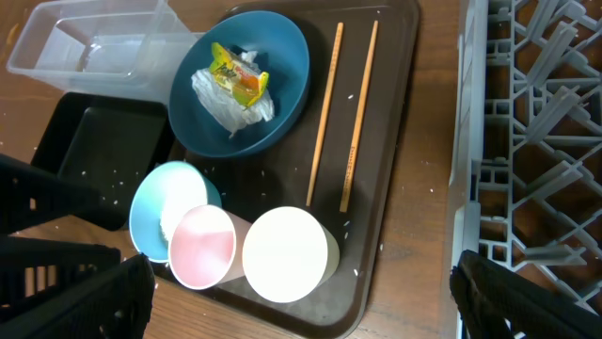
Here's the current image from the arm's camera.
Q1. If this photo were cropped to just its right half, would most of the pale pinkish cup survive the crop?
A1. No.

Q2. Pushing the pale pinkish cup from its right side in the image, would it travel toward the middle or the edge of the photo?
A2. The edge.

